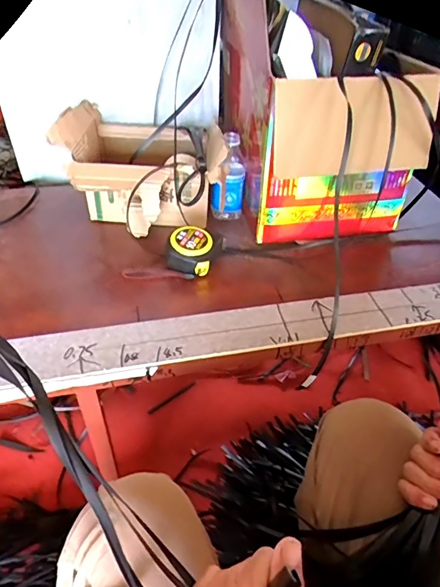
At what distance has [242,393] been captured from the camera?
3.609 ft

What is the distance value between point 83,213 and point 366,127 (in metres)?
0.55

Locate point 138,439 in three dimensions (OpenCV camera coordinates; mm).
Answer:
(-192, 343, 1004)

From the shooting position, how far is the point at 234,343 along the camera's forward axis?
612 millimetres

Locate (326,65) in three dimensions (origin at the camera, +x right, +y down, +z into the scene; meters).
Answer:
(0.174, -0.372, 0.701)

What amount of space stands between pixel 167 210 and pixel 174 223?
0.03 m

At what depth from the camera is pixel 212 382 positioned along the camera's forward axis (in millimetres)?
1048

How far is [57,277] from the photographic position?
0.72 meters

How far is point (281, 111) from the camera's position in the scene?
728 millimetres

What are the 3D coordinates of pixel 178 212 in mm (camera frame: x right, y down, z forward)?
(-77, -150, 798)

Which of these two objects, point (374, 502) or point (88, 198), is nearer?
point (374, 502)

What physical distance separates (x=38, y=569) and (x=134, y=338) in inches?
18.53

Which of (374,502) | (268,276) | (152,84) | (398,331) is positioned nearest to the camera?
(374,502)

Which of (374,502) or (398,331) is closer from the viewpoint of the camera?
(374,502)

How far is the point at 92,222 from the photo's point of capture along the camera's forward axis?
0.83 metres

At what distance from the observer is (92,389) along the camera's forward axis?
22.80 inches

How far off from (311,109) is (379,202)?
0.727 ft

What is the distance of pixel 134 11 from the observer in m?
0.80

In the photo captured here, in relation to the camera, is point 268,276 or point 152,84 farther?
point 152,84

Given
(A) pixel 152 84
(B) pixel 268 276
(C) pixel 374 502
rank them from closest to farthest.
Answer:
(C) pixel 374 502 < (B) pixel 268 276 < (A) pixel 152 84

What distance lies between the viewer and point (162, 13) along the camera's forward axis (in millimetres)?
773

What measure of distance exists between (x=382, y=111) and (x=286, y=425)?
26.05 inches

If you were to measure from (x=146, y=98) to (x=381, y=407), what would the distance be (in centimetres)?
73.8
